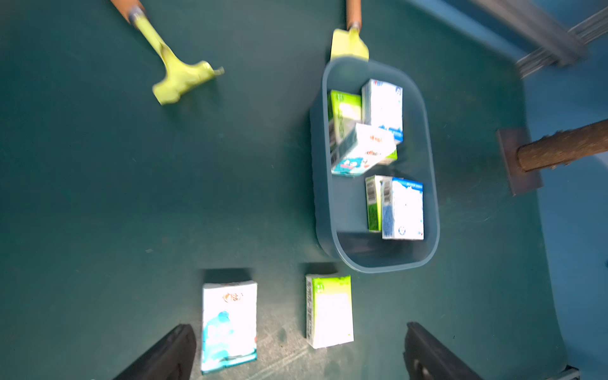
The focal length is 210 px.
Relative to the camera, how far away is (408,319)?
0.32 m

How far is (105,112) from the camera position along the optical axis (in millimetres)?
212

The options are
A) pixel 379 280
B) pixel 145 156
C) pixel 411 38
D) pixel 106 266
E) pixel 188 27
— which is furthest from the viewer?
pixel 411 38

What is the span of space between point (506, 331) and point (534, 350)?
9.6cm

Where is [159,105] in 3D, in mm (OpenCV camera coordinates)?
(-152, -99, 230)

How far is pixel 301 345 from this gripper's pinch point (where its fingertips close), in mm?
193

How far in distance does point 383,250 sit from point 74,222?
1.137 feet

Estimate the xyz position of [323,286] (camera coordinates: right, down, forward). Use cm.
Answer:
(2.7, 9.0, 24.7)

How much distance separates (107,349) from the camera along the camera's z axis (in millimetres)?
191

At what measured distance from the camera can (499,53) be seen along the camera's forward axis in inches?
20.21

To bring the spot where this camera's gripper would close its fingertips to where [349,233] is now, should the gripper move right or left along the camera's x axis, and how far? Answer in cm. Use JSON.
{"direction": "right", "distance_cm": 6.8}

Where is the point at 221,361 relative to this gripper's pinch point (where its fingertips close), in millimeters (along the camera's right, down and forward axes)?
(-74, 88, 104)

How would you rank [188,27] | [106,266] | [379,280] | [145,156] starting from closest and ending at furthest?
[106,266], [145,156], [188,27], [379,280]

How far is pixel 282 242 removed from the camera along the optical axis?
0.26 metres

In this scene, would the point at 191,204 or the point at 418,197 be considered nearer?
the point at 191,204

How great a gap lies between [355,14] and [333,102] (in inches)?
5.97

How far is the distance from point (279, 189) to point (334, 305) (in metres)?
0.14

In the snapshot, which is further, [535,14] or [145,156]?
[535,14]

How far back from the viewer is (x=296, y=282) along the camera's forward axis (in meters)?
0.26

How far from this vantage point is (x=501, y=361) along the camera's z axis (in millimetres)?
382

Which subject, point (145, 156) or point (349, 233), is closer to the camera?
point (145, 156)

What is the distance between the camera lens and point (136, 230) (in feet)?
0.69

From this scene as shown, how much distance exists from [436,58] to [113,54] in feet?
1.71

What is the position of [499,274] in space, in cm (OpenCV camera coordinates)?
(38.5, 12.8, 41.0)

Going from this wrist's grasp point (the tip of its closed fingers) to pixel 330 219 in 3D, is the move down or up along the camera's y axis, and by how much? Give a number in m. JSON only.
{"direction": "up", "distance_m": 0.034}

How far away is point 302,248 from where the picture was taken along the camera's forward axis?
10.63 inches

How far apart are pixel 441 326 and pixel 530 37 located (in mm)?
571
